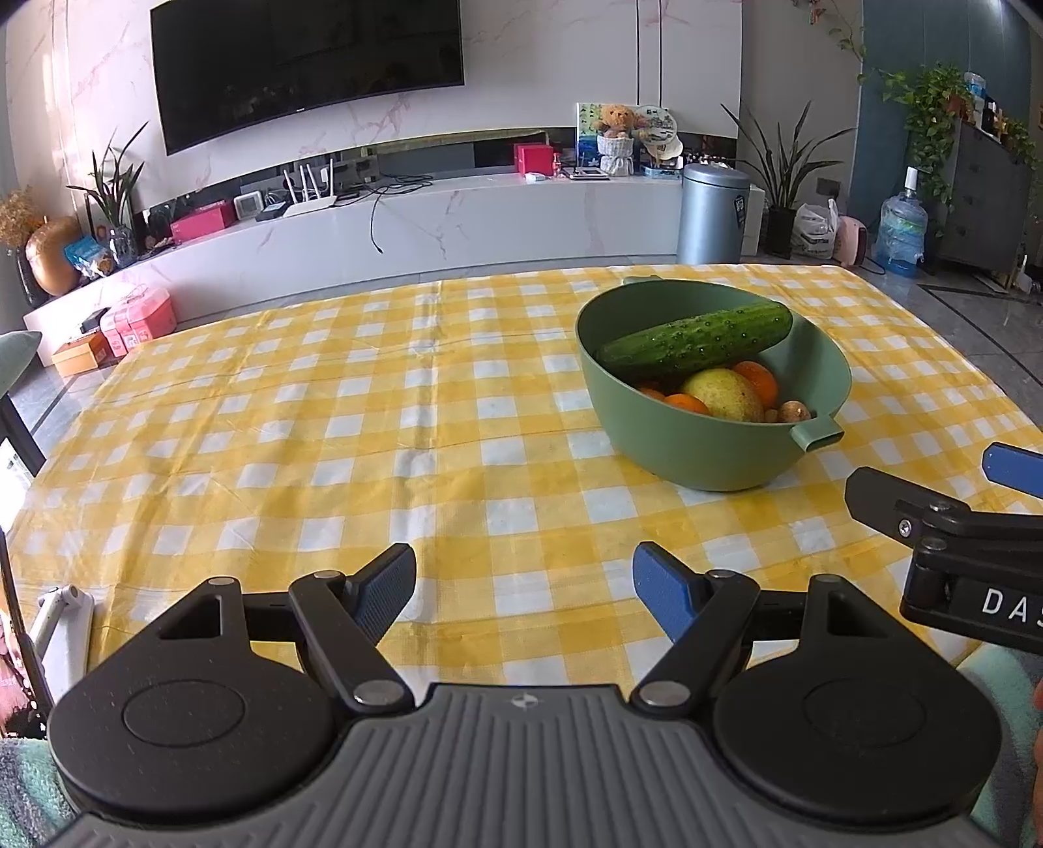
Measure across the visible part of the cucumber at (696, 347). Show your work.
Real size ~ 3.5 cm
Opposite edges: (689, 318), (702, 368)
Apparent size = sqrt((702 - 689)**2 + (368 - 318)**2) = 52 px
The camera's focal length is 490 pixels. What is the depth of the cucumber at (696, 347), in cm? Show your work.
Distance = focal length * real size / apparent size = 490 * 3.5 / 52 = 33.0 cm
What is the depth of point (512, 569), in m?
0.271
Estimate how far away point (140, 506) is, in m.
0.305
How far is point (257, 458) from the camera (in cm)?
34.8
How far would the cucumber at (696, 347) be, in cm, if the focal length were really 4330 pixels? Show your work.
Distance = focal length * real size / apparent size = 4330 * 3.5 / 52 = 291.4 cm
